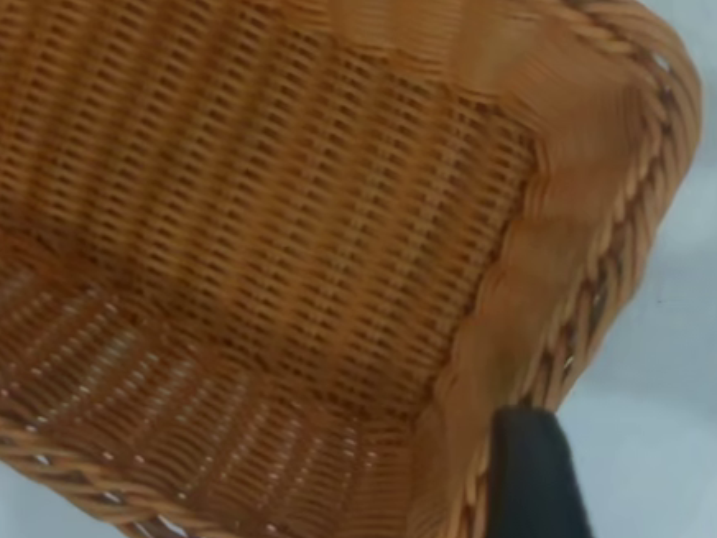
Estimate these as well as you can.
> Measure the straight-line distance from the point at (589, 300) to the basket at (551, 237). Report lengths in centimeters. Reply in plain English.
The distance is about 5.3 cm.
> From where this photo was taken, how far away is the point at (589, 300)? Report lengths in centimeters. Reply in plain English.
Around 27.1 cm.
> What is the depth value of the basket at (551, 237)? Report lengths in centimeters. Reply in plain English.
Estimated at 32.1 cm.
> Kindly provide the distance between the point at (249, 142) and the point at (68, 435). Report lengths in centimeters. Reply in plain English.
Close to 12.3 cm.
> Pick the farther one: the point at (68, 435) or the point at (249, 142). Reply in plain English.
It would be the point at (249, 142).
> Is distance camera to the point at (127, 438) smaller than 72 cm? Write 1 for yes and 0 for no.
1
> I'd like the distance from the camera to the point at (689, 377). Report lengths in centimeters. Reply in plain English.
Its depth is about 35.5 cm.
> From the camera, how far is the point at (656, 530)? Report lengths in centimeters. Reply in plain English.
Maybe 36.2 cm.
